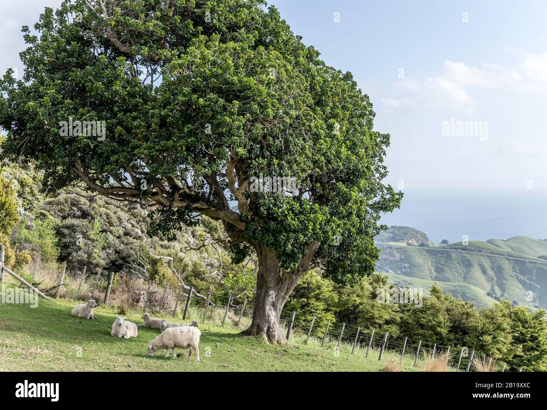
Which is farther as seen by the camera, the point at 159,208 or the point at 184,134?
the point at 159,208

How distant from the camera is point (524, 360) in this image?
29.1 metres

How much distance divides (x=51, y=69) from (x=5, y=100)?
5.85 ft

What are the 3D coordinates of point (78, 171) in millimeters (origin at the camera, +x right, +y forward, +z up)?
(-6809, 15780, 1162)

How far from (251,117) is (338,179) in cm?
524

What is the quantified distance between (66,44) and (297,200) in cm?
964

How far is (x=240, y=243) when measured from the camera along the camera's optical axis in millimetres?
21529

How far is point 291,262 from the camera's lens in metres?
16.1

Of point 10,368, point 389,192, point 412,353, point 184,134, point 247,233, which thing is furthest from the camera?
point 412,353

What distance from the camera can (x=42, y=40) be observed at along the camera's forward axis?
51.9 feet

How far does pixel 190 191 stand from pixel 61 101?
5.06 meters

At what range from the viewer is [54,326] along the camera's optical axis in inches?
595

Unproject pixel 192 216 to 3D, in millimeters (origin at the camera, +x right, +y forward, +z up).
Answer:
(-3172, 17761, -449)

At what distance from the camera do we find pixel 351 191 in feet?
54.9

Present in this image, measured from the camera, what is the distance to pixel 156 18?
15683 mm

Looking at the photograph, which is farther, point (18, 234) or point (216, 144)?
point (18, 234)

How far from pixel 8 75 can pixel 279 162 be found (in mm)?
9467

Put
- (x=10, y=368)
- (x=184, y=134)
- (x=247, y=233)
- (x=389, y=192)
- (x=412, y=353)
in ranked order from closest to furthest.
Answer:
(x=10, y=368)
(x=184, y=134)
(x=247, y=233)
(x=389, y=192)
(x=412, y=353)

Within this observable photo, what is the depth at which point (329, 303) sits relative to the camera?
110 feet

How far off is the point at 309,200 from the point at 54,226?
1058 inches

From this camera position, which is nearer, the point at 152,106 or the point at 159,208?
the point at 152,106

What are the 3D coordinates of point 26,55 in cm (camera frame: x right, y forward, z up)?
(-872, 1596, 530)

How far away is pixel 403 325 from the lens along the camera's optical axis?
108 feet
